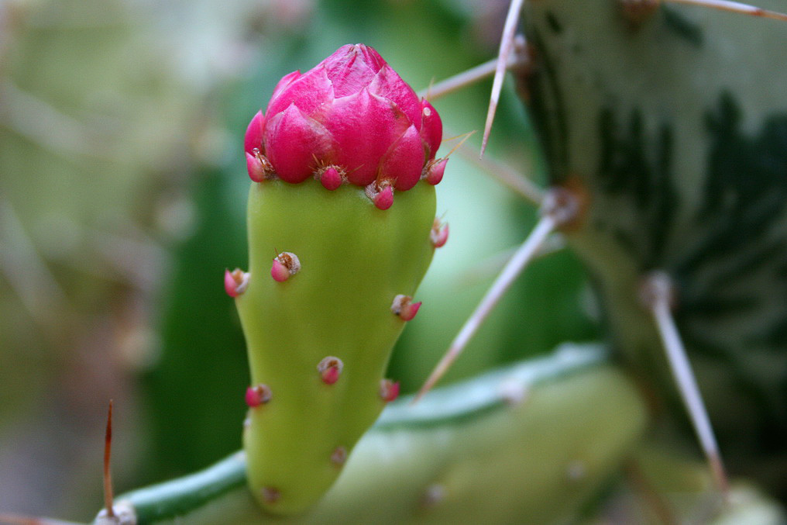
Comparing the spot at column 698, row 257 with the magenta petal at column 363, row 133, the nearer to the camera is the magenta petal at column 363, row 133.
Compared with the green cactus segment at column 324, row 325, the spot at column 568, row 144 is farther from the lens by 0.044 m.
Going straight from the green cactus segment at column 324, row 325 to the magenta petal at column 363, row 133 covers 0.025 m.
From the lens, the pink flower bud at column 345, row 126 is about 0.138 m away.
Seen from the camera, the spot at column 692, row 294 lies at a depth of 0.210 m.
